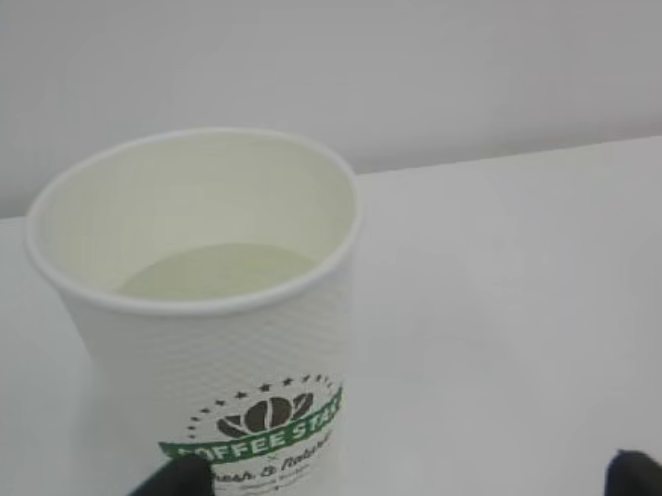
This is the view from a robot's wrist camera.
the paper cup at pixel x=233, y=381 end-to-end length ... 4 inches.
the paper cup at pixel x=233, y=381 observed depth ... 7 inches.
